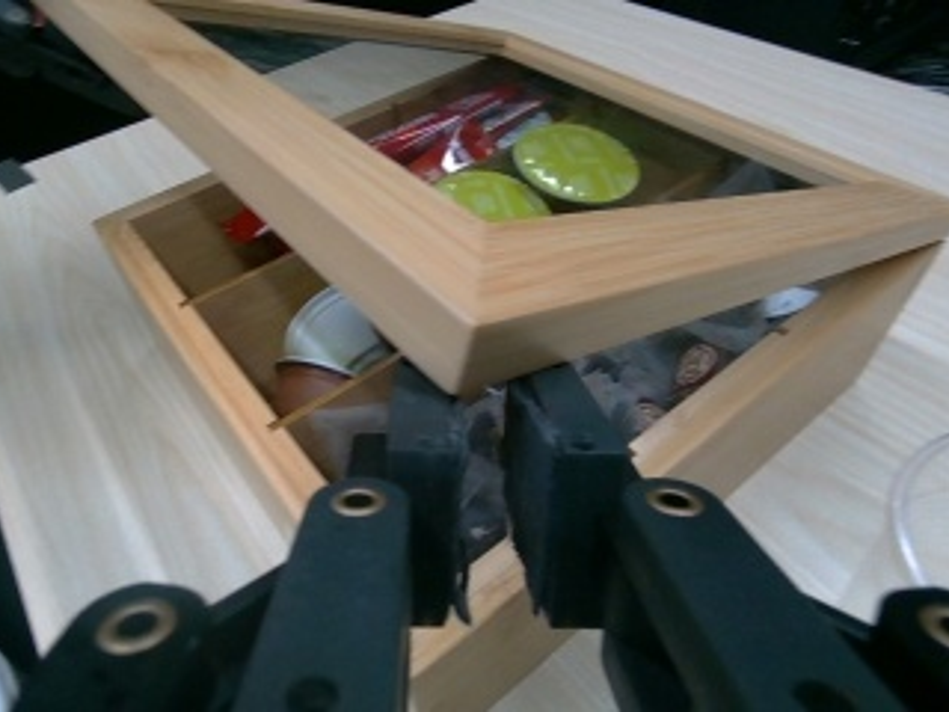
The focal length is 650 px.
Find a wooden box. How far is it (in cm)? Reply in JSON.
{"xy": [446, 274], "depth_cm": 8.8}
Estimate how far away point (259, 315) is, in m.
0.246
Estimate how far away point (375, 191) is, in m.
0.114
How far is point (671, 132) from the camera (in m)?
0.277
